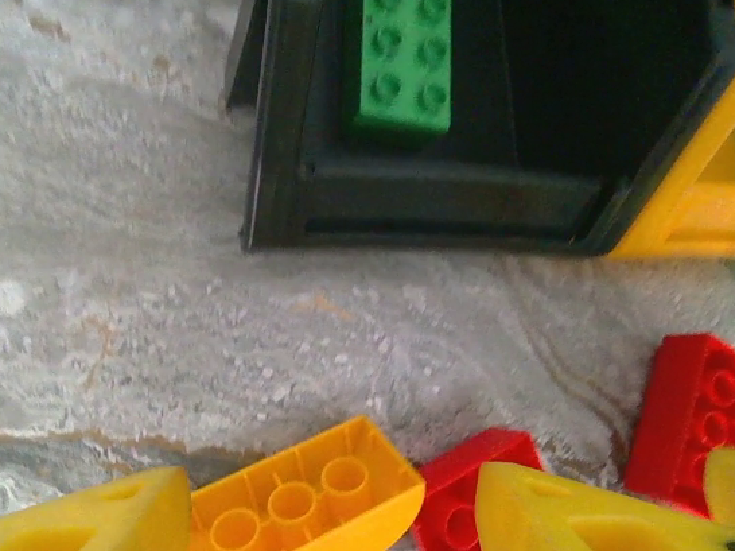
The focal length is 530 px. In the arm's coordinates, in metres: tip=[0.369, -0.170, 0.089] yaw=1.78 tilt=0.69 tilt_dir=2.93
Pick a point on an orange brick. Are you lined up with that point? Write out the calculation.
Orange brick: pixel (303, 524)
Where the gripper would land if it went straight down: (262, 455)
Gap right in the image: about 0.007 m
Gap up in the image: about -0.016 m
Image right, in the arm's axes = (cos(yaw), sin(yaw)) = (cos(1.78), sin(1.78)) = (-0.208, 0.978)
Image up, in the arm's axes = (-sin(yaw), cos(yaw)) = (-0.978, -0.208)
Move = gap right * image right + gap up * image up = 0.007 * (-0.208, 0.978) + (-0.016) * (-0.978, -0.208) = (0.014, 0.010) m
Target = tip + move = (0.369, -0.170) + (0.014, 0.010) = (0.383, -0.160) m
Length of the move = sqrt(0.014^2 + 0.010^2) = 0.017 m
Lined up (within 0.02 m)? 0.017 < 0.02, so yes
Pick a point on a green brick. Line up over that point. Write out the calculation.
Green brick: pixel (404, 53)
Where the gripper would land if it went straight down: (262, 455)
Gap right in the image: about 0.040 m
Gap up in the image: about 0.123 m
Image right, in the arm's axes = (cos(yaw), sin(yaw)) = (cos(1.78), sin(1.78)) = (-0.208, 0.978)
Image up, in the arm's axes = (-sin(yaw), cos(yaw)) = (-0.978, -0.208)
Move = gap right * image right + gap up * image up = 0.040 * (-0.208, 0.978) + 0.123 * (-0.978, -0.208) = (-0.129, 0.014) m
Target = tip + move = (0.369, -0.170) + (-0.129, 0.014) = (0.240, -0.156) m
Length of the move = sqrt((-0.129)^2 + 0.014^2) = 0.130 m
Lined up before moving (within 0.02 m)? 0.130 >= 0.02, so no
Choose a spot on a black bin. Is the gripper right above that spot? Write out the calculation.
Black bin: pixel (424, 201)
Where the gripper would land if it went straight down: (262, 455)
Gap right in the image: about 0.037 m
Gap up in the image: about 0.069 m
Image right, in the arm's axes = (cos(yaw), sin(yaw)) = (cos(1.78), sin(1.78)) = (-0.208, 0.978)
Image up, in the arm's axes = (-sin(yaw), cos(yaw)) = (-0.978, -0.208)
Move = gap right * image right + gap up * image up = 0.037 * (-0.208, 0.978) + 0.069 * (-0.978, -0.208) = (-0.075, 0.022) m
Target = tip + move = (0.369, -0.170) + (-0.075, 0.022) = (0.294, -0.148) m
Length of the move = sqrt((-0.075)^2 + 0.022^2) = 0.078 m
Lined up (within 0.02 m)? 0.078 >= 0.02, so no
